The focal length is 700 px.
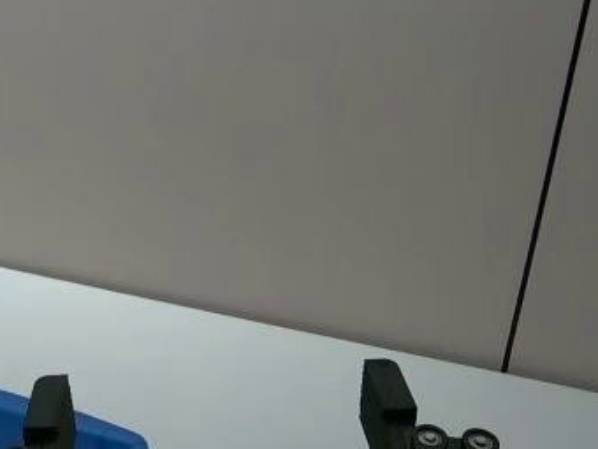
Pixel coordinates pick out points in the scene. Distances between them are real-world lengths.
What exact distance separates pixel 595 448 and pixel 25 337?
1.469 feet

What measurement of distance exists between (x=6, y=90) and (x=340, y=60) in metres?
0.315

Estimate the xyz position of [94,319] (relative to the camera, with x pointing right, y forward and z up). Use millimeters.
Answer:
(-185, 609, -86)

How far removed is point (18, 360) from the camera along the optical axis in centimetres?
54.5

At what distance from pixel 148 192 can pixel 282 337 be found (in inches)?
6.93

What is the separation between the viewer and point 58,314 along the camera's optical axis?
2.010ft

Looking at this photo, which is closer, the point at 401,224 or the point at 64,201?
the point at 401,224

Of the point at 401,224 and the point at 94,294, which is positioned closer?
the point at 401,224

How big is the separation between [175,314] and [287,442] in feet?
0.611

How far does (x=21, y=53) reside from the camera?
0.599 meters

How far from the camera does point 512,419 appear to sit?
54.0 cm

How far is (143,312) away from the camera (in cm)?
62.9

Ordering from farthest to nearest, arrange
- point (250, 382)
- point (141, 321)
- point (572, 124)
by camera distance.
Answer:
point (141, 321), point (250, 382), point (572, 124)

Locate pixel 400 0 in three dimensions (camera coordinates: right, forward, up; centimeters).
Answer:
(7.1, 50.8, 16.1)

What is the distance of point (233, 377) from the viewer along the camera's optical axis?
557mm

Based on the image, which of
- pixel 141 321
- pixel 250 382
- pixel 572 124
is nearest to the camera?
pixel 572 124

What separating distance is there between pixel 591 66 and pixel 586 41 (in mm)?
17

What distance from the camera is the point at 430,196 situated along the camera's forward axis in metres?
0.559

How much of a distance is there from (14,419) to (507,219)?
0.379 meters

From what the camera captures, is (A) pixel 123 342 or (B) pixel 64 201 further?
(B) pixel 64 201

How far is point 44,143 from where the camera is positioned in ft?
2.061

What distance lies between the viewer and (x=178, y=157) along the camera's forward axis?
0.601 meters

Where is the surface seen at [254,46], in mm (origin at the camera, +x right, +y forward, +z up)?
(-36, 546, 141)
